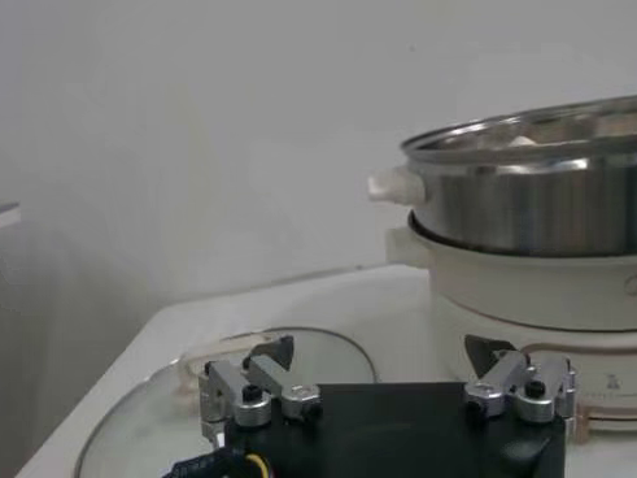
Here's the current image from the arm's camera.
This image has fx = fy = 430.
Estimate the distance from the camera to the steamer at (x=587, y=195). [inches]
~9.6in
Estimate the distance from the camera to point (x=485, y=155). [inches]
~10.9in
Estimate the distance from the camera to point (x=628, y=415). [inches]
~10.8in
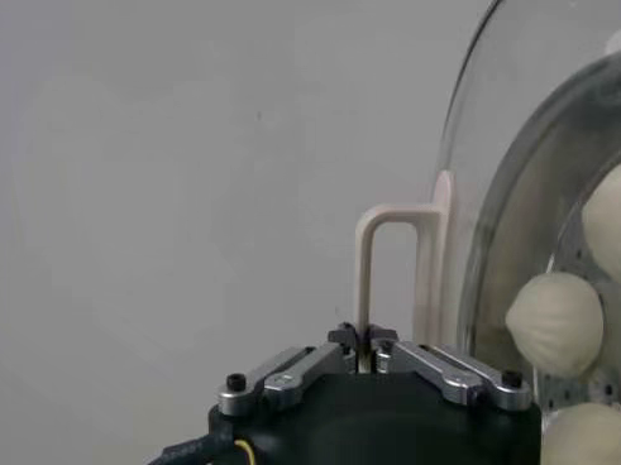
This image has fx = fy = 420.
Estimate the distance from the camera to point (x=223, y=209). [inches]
~21.2in
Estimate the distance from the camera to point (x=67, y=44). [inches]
~21.5in
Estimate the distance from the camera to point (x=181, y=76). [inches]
~21.1in
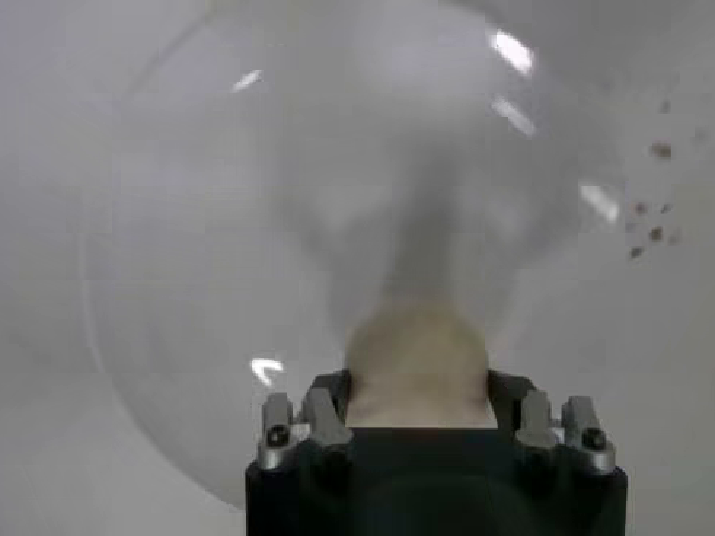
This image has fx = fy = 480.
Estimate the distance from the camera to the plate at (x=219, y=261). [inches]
~11.6in
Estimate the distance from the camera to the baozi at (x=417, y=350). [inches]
~9.2in
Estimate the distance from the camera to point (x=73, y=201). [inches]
~11.7in
